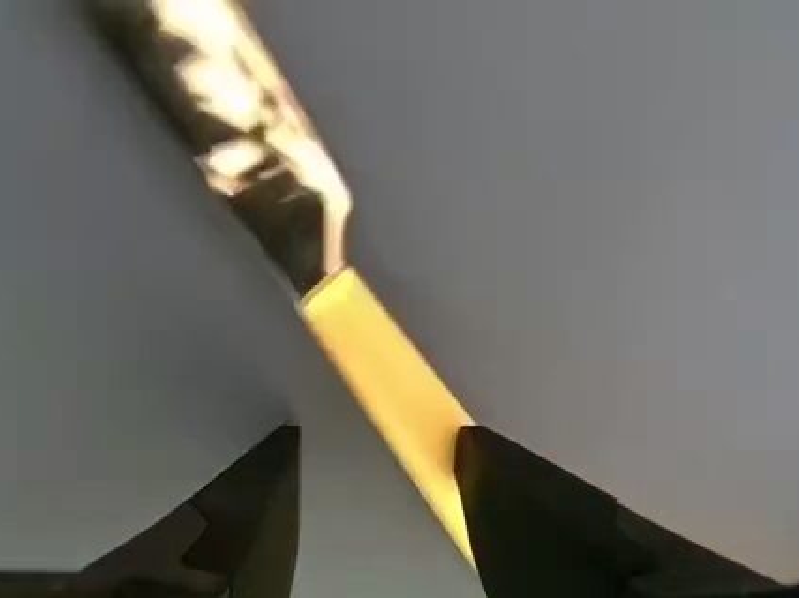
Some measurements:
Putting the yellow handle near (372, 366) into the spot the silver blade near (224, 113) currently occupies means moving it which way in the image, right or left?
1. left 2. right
1. left
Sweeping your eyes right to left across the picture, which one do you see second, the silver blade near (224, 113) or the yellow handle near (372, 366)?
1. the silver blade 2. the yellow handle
1. the silver blade
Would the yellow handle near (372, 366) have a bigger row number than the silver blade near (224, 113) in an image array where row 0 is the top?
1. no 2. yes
2. yes
